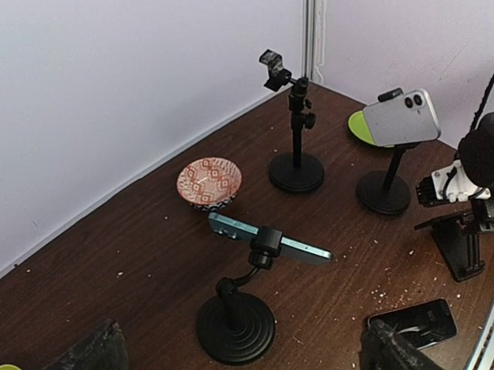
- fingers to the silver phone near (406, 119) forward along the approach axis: 32 cm
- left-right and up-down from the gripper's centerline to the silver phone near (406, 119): 23 cm to the right, then 1 cm up
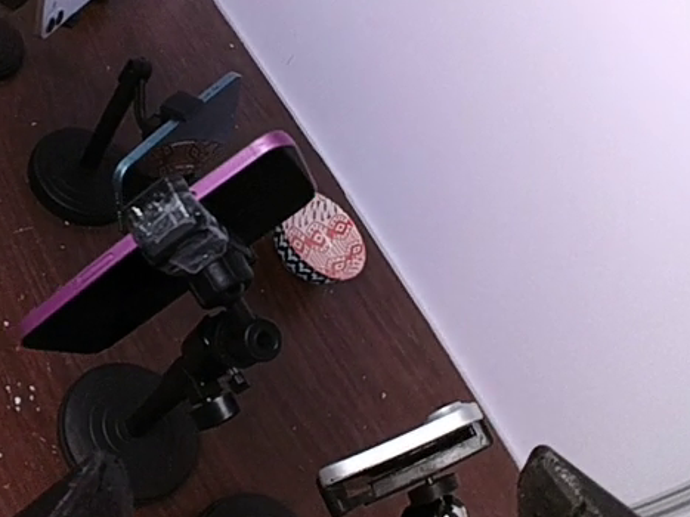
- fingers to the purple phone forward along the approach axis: 13 cm
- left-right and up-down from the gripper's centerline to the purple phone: 2 cm to the left, then 2 cm up
